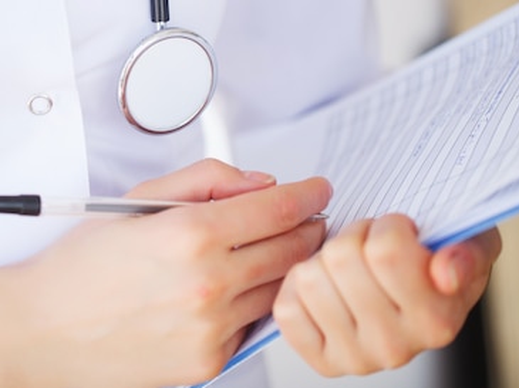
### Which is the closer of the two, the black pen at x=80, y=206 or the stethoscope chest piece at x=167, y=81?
black pen

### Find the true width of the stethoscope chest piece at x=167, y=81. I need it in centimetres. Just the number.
4.9

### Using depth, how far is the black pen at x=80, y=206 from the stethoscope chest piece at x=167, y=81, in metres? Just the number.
0.108

